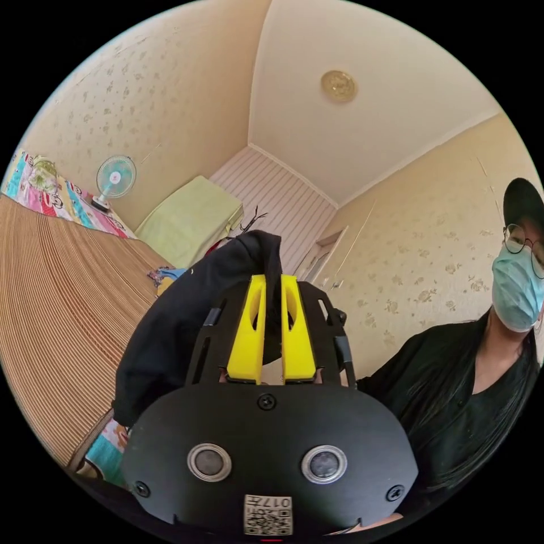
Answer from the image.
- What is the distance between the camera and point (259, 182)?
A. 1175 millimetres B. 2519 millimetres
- B
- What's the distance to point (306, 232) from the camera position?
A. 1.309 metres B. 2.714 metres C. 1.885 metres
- B
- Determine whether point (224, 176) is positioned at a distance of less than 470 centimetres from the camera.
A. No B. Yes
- B
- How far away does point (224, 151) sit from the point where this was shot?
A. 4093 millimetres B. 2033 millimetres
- B
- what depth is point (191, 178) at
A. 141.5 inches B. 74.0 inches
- B
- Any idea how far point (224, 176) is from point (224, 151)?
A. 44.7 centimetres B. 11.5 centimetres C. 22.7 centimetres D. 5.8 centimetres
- A
